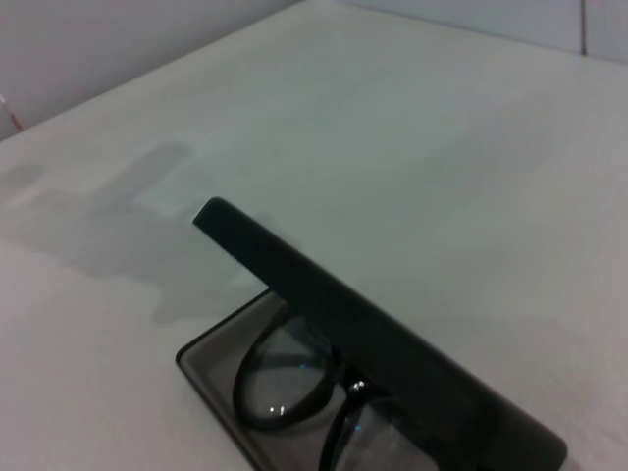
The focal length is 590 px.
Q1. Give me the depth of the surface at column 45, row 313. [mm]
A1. 388 mm

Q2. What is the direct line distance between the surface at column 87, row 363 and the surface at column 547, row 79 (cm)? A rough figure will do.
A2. 38 cm

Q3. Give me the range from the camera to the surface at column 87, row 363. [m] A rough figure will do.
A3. 0.34 m

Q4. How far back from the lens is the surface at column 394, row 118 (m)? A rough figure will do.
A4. 0.48 m

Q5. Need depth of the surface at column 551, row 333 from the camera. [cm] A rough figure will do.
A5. 28 cm

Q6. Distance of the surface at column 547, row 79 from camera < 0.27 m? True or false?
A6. false

